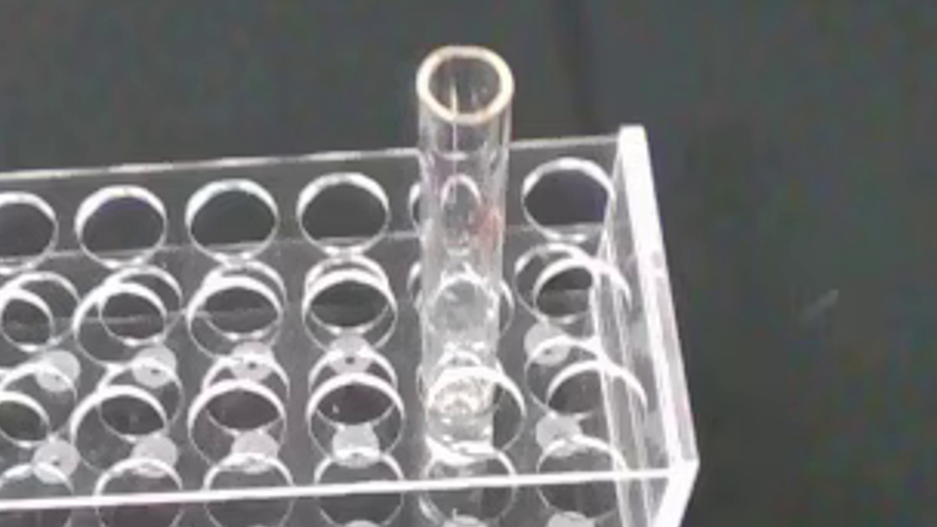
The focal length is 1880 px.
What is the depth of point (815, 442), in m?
0.44
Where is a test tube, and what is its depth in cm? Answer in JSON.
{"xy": [460, 81], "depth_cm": 32.4}
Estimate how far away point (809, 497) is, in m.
0.43
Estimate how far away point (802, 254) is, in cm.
46.4
